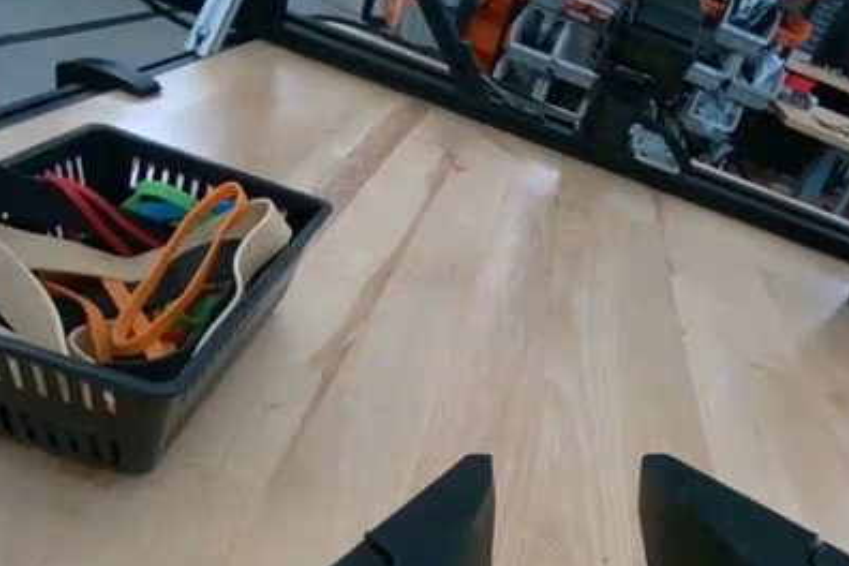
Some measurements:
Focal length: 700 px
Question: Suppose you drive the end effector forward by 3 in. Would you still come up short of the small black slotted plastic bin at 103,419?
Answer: yes

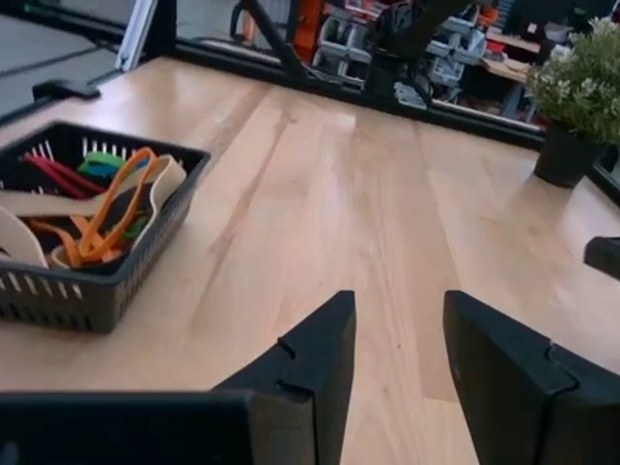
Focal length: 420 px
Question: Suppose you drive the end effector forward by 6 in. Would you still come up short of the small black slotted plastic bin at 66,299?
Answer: no

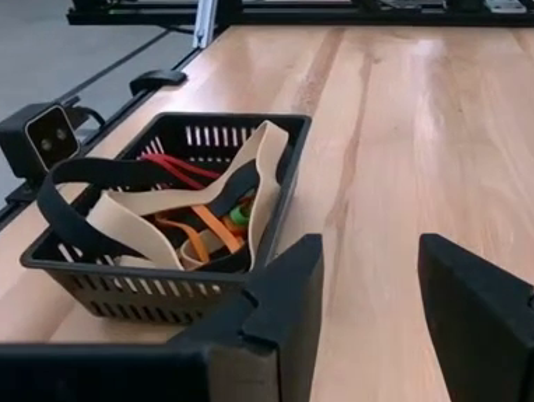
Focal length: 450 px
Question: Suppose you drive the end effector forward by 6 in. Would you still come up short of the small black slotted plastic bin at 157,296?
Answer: no

